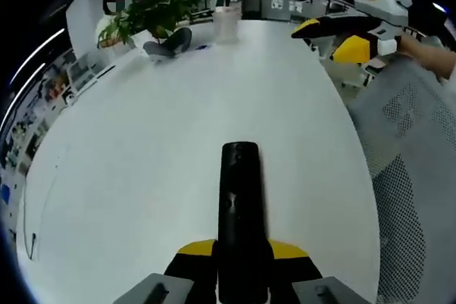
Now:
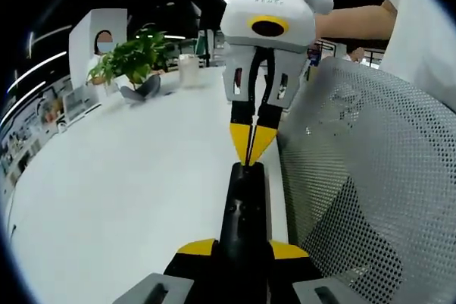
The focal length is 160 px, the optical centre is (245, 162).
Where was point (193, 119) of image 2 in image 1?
[253, 80]
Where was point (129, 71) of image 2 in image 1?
[151, 26]
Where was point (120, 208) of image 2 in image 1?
[202, 203]
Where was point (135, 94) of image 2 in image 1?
[162, 49]
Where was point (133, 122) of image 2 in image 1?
[170, 81]
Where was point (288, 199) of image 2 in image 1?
hidden
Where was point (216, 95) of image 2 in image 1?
[263, 53]
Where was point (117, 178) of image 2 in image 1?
[180, 159]
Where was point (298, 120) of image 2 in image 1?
[371, 104]
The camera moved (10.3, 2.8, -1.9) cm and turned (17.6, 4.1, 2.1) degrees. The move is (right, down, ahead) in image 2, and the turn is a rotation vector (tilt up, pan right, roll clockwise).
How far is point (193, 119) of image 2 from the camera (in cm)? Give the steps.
Match in image 1: (253, 80)
Lens distortion: too large to triangulate
Depth by eye ≈ 32.8 cm
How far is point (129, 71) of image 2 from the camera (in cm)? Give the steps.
Match in image 1: (151, 26)
Lens distortion: too large to triangulate
Depth by eye ≈ 42.2 cm
